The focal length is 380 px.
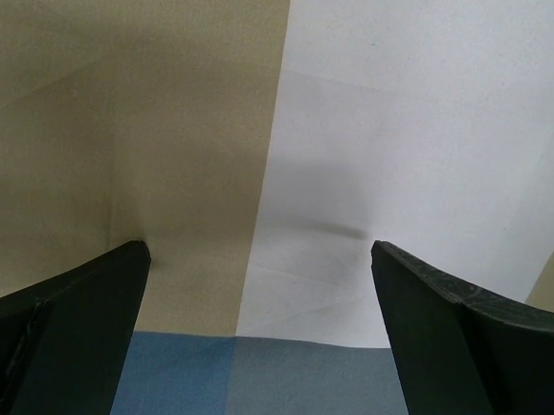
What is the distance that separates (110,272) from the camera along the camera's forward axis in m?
0.114

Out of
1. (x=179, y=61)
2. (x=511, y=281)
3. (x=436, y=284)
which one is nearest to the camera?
(x=436, y=284)

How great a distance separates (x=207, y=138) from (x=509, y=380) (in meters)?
0.109

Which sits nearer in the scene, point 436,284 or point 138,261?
point 436,284

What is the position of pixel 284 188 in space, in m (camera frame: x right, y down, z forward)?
(0.003, -0.007, 0.145)

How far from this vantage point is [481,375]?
0.073 m

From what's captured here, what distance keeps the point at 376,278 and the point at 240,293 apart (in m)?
0.058

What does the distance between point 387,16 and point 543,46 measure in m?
0.061

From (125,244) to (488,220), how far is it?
5.94 inches

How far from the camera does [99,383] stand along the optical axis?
0.353ft

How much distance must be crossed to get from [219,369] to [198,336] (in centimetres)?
2.3

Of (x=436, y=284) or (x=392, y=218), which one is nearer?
(x=436, y=284)

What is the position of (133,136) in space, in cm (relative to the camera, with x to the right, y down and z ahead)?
(-5.0, -2.5, 13.0)

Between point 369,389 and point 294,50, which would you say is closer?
point 294,50

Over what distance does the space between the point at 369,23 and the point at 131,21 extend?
3.05 inches

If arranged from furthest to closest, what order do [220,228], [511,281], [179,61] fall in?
[511,281] → [220,228] → [179,61]

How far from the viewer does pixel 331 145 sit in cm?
14.1

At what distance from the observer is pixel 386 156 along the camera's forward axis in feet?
0.476

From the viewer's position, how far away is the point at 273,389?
0.188 m

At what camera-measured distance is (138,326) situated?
16.2cm

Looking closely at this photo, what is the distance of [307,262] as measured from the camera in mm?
160

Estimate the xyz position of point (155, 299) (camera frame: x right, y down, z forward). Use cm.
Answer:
(-5.1, 3.9, 15.7)

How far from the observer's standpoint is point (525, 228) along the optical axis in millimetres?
167
